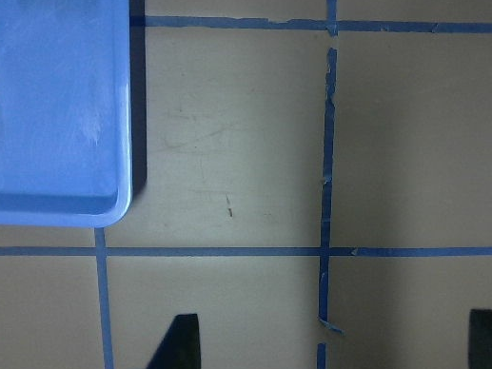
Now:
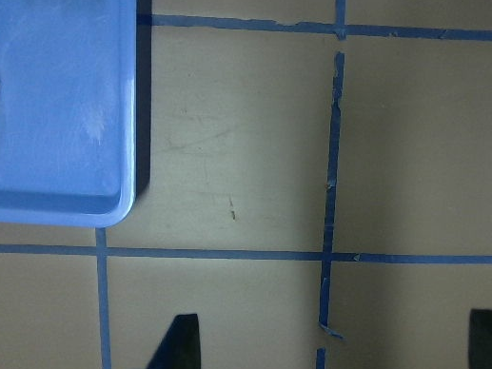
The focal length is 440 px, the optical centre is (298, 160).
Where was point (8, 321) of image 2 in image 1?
[11, 323]
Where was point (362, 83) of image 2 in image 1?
[355, 78]
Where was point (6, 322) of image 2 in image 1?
[9, 324]
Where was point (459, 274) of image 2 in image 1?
[457, 266]
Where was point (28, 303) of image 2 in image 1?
[30, 305]
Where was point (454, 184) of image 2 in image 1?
[450, 176]
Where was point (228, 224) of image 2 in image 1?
[226, 222]
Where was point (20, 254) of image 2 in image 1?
[21, 256]
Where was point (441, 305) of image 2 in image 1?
[440, 298]
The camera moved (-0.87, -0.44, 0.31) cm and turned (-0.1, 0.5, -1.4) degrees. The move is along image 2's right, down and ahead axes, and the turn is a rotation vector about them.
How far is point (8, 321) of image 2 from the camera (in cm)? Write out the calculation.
Match in image 1: (11, 323)
Lens distortion: small
Without the rotation = (11, 323) rotated by (0.1, -0.5, 1.4) degrees = (2, 316)
Disparity in x = 2 - 8 = -6 px, too small to triangulate
Depth by eye ≈ 47.4 cm
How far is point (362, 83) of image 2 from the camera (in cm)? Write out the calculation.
Match in image 1: (355, 78)
Lens distortion: small
Without the rotation = (355, 78) rotated by (0.1, -0.5, 1.4) degrees = (353, 79)
Disparity in x = 353 - 362 = -9 px, too small to triangulate
Depth by eye ≈ 44.2 cm
